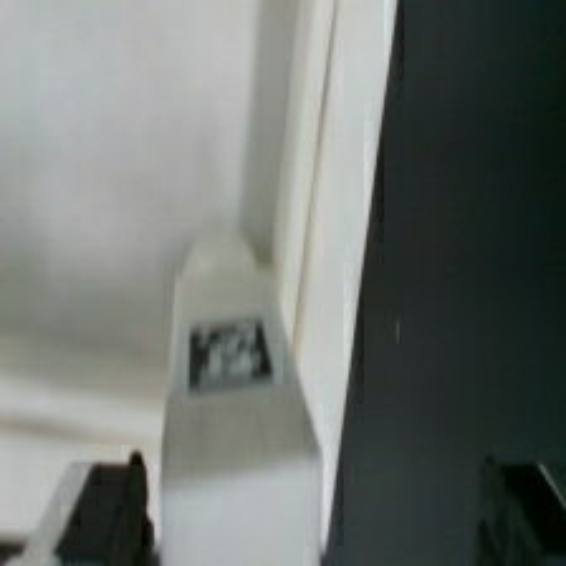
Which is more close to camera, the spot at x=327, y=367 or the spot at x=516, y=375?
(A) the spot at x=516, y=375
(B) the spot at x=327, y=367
(B) the spot at x=327, y=367
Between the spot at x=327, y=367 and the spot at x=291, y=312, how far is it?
18 millimeters.
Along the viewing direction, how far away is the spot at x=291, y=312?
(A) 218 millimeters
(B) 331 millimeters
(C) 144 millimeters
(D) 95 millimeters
(C) 144 millimeters
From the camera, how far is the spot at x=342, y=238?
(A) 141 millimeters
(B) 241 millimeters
(A) 141 millimeters
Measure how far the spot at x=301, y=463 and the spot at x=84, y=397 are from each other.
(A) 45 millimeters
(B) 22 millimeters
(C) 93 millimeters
(C) 93 millimeters
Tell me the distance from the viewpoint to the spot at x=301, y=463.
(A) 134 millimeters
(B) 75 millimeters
(B) 75 millimeters
